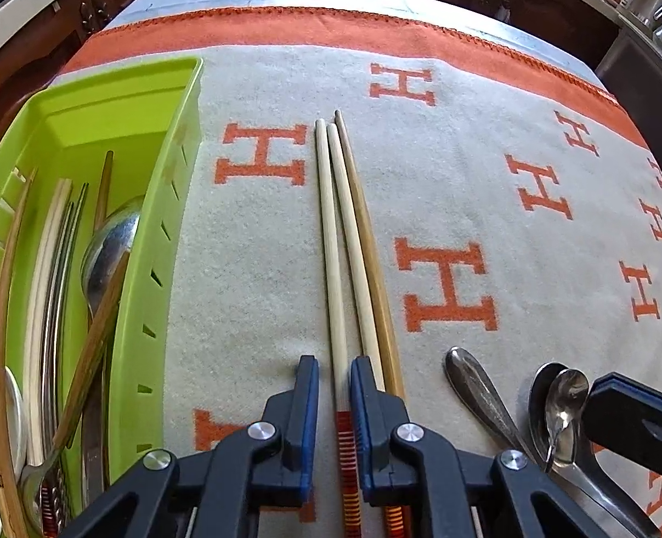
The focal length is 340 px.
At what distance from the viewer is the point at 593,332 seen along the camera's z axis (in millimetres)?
148

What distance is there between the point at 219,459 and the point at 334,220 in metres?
0.113

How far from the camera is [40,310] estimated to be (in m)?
0.113

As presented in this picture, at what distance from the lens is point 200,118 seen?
17.5 centimetres

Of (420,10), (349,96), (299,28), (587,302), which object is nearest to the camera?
(587,302)

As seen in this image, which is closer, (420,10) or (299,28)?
(299,28)

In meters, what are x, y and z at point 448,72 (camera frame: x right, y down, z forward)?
(0.092, -0.155, 0.221)

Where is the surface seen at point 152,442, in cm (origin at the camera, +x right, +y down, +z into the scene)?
(-6.4, 6.1, 9.6)

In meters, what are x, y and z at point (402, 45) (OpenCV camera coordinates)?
(0.061, -0.190, 0.235)

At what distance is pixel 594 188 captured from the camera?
19.9cm

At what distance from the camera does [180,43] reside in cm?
21.2

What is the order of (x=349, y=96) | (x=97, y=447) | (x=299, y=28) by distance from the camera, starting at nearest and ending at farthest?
(x=97, y=447), (x=349, y=96), (x=299, y=28)

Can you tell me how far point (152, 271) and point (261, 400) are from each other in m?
0.063

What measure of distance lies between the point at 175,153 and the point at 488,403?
167mm

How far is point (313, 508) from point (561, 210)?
217 millimetres

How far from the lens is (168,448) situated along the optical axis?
0.107m

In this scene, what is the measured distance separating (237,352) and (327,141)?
118 millimetres

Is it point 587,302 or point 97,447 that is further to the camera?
point 587,302

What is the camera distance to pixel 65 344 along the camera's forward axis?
11.5 centimetres

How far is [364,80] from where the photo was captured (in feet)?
0.671

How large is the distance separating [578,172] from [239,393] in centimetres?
27.2

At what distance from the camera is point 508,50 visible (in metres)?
0.268

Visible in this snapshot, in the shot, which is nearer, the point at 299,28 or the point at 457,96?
the point at 457,96
